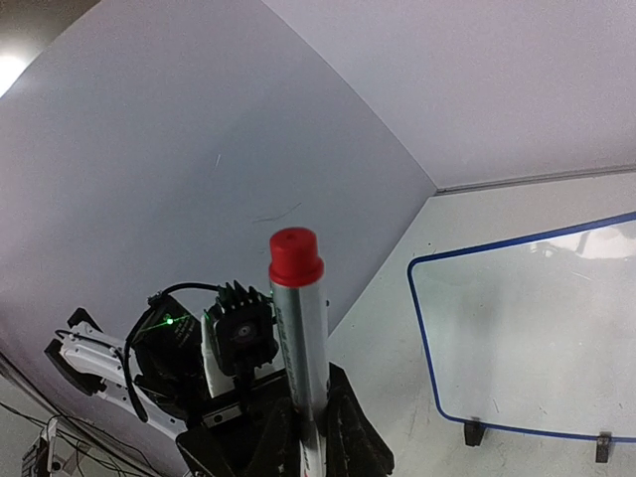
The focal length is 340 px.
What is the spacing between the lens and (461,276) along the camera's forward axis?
32.2 centimetres

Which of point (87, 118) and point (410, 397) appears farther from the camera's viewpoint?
point (87, 118)

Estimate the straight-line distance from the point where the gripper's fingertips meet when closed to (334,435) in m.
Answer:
0.020

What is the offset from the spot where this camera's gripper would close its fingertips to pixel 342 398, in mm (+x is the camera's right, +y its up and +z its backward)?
(6, 7, 6)

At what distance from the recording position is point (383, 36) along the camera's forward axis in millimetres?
605

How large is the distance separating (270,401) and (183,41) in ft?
2.544

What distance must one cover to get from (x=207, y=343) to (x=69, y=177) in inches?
24.55

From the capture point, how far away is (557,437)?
0.260 meters

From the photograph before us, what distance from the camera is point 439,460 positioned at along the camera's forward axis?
353 mm

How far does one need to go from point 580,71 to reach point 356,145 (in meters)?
0.548

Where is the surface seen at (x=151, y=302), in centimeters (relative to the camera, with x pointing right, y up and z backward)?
(-14.1, -5.6, -27.8)

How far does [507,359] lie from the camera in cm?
29.1

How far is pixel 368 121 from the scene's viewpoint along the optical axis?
835mm

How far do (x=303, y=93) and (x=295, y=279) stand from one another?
79.2 cm

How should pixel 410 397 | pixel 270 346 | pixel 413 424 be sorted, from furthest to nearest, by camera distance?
pixel 410 397 → pixel 413 424 → pixel 270 346

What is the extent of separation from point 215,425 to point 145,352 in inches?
3.71

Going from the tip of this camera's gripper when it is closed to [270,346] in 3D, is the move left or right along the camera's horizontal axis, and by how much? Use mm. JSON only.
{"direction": "left", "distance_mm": 27}

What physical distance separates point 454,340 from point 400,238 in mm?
554

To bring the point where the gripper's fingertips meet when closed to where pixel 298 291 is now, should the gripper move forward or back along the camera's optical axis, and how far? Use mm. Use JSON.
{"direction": "back", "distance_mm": 28}

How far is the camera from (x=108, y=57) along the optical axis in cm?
60.2

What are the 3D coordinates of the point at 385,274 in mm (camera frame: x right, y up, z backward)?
(175, -82, -792)

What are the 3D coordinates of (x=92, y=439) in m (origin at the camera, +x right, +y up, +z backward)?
(-0.485, -0.445, -0.566)

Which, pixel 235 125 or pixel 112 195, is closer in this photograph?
pixel 112 195

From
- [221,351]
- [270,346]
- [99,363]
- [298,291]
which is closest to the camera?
[298,291]

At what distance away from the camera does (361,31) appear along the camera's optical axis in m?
0.633

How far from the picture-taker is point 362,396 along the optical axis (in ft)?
1.816
